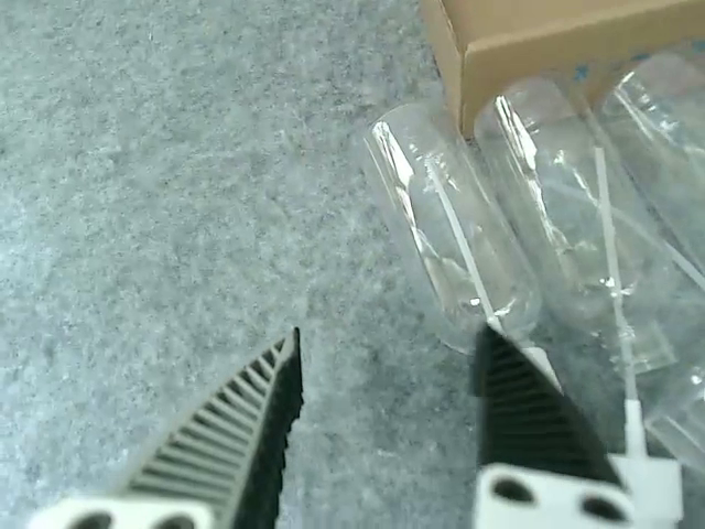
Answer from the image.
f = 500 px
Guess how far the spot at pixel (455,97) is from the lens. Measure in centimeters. It's about 20.4 centimeters away.
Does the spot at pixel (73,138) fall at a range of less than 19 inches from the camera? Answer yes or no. yes
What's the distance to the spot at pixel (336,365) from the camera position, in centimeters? Approximately 18.9 centimeters.
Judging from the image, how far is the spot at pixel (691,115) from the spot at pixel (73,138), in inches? Just about 11.1 inches.
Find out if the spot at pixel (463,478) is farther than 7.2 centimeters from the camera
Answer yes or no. yes
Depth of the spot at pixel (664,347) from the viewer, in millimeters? 167 millimeters from the camera.
